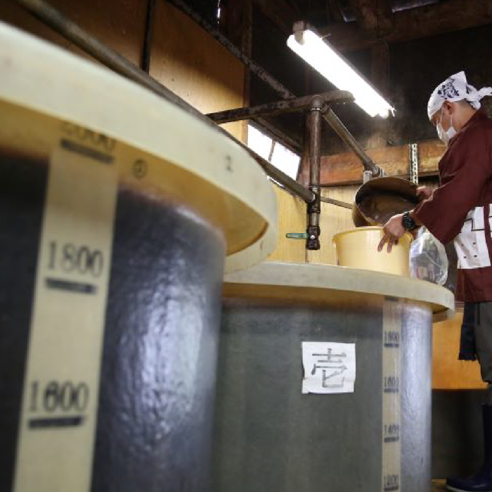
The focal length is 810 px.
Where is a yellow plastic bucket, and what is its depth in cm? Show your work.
Position in the image: (368, 253)
Endpoints: (332, 242), (407, 259)
Size in the image = sqrt((407 - 332)^2 + (259 - 242)^2) = 77 px
True size ≈ 27.1 cm
Depth = focal length * true size / size in the image = 810 * 27.1 / 77 = 285.1 cm
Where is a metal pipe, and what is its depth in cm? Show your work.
Position in the image: (314, 170)
Endpoints: (312, 249), (315, 96)
Size in the image = sqrt((315 - 312)^2 + (249 - 96)^2) = 153 px
True size ≈ 71.7 cm
Depth = focal length * true size / size in the image = 810 * 71.7 / 153 = 379.6 cm
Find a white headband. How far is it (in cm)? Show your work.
Position in the image: (456, 93)
Endpoints: (429, 98), (491, 88)
Size in the image = sqrt((491 - 429)^2 + (98 - 88)^2) = 63 px
True size ≈ 23.6 cm
Depth = focal length * true size / size in the image = 810 * 23.6 / 63 = 303.4 cm
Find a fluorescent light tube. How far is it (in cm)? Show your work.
Position in the image: (339, 72)
Endpoints: (291, 34), (389, 115)
Size in the image = sqrt((389 - 291)^2 + (115 - 34)^2) = 127 px
True size ≈ 68.1 cm
Depth = focal length * true size / size in the image = 810 * 68.1 / 127 = 434.3 cm
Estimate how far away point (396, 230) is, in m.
2.78
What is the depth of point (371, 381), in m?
2.15
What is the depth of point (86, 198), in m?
1.46
